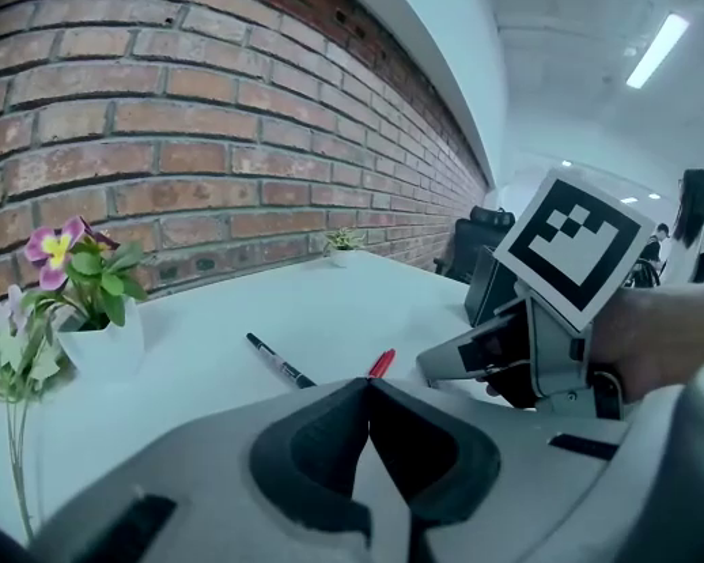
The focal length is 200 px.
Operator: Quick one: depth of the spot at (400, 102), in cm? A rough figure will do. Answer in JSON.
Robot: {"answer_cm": 55}
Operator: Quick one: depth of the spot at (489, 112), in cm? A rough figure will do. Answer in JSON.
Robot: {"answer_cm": 104}
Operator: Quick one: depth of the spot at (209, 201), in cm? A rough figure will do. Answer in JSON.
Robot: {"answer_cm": 29}
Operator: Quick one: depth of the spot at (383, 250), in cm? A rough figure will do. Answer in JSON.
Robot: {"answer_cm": 78}
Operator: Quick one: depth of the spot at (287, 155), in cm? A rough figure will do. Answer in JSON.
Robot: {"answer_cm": 37}
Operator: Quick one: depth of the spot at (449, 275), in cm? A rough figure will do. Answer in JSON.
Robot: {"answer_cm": 137}
